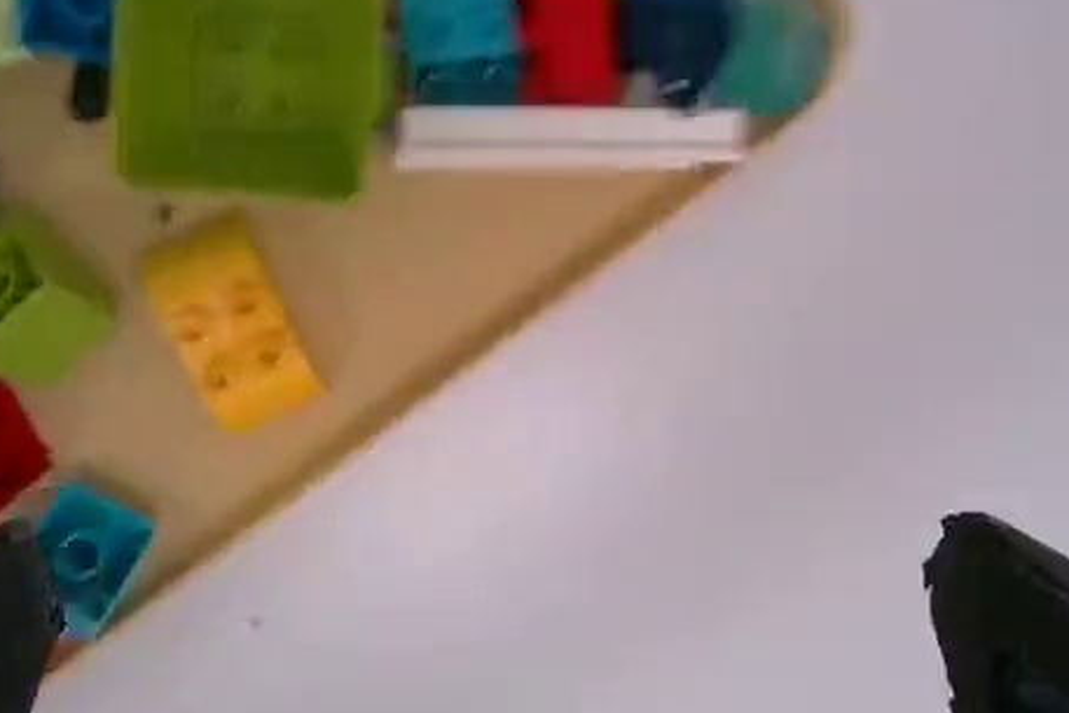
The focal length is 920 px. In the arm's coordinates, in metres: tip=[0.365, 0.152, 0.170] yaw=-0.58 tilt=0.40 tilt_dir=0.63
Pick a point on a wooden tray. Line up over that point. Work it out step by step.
Wooden tray: pixel (424, 279)
Where the gripper would land: (399, 293)
Offset right in the image ≈ 0.008 m
Offset up in the image ≈ 0.004 m
Image right, in the arm's axes = (cos(yaw), sin(yaw)) = (cos(-0.58), sin(-0.58)) = (0.836, -0.548)
Image up, in the arm's axes = (-sin(yaw), cos(yaw)) = (0.548, 0.836)
Move = offset right · image right + offset up · image up = 0.008 · (0.836, -0.548) + 0.004 · (0.548, 0.836) = (0.009, -0.001) m
Goal = tip + move = (0.365, 0.152) + (0.009, -0.001) = (0.374, 0.151) m
Length of the move = √(0.009² + (-0.001)²) = 0.009 m
Lined up before moving (within 0.02 m)? 0.009 < 0.02, so yes
